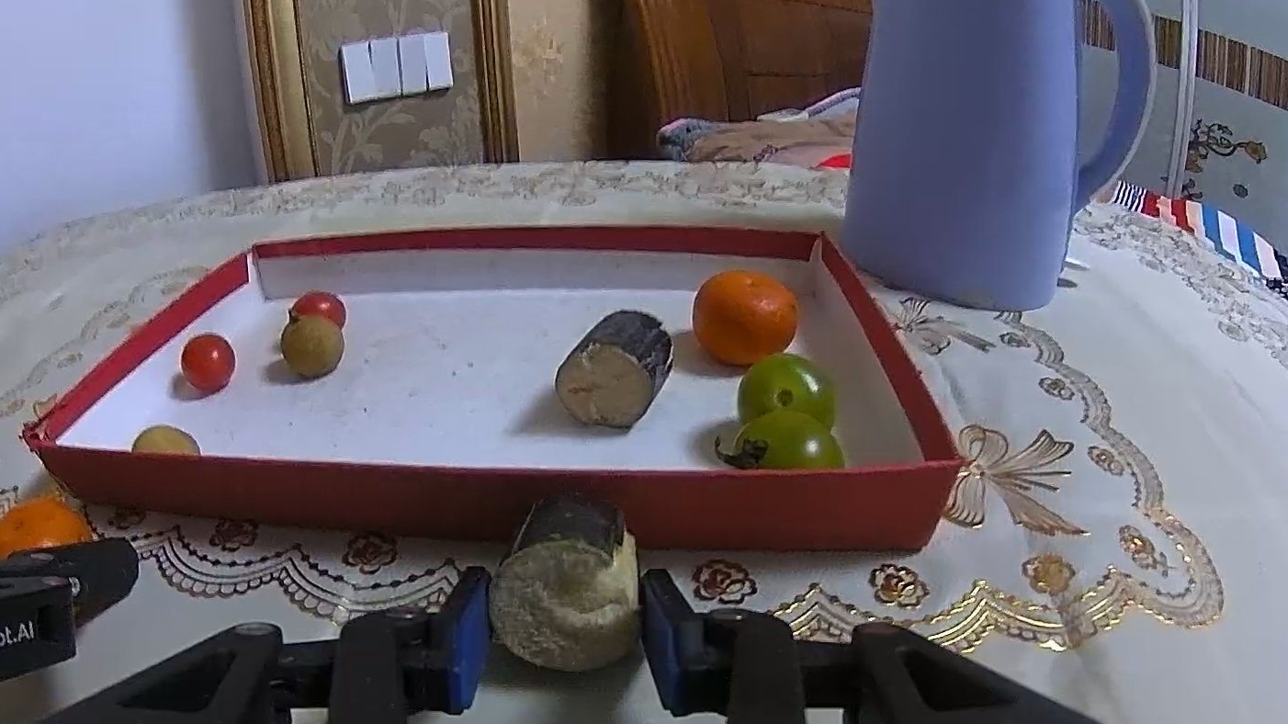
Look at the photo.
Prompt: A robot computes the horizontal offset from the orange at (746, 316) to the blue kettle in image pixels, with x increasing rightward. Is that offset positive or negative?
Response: positive

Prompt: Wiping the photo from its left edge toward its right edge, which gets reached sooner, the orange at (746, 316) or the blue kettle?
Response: the orange

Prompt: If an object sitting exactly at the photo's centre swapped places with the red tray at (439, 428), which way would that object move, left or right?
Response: left

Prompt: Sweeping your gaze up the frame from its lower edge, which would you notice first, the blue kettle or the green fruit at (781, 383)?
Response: the green fruit

